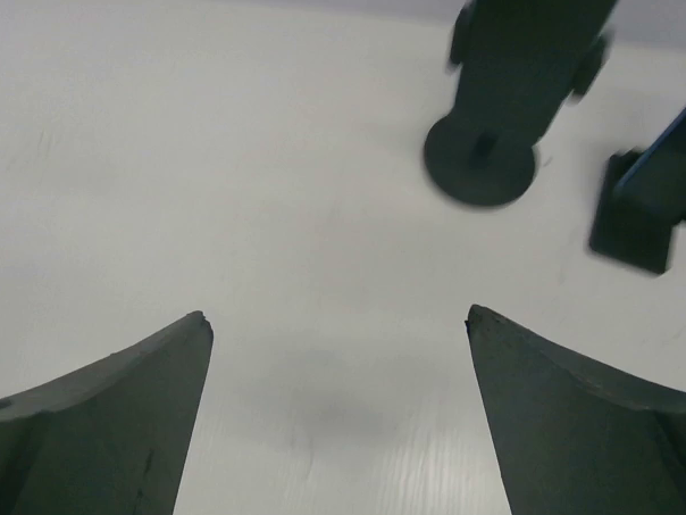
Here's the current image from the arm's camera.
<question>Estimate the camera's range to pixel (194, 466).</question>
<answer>354 millimeters</answer>
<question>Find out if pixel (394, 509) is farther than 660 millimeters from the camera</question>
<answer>no</answer>
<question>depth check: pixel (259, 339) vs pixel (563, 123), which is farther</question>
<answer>pixel (563, 123)</answer>
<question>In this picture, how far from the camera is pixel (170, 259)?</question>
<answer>414 millimeters</answer>
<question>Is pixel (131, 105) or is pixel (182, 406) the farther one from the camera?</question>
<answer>pixel (131, 105)</answer>
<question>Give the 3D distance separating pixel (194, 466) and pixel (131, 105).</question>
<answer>370 millimeters</answer>
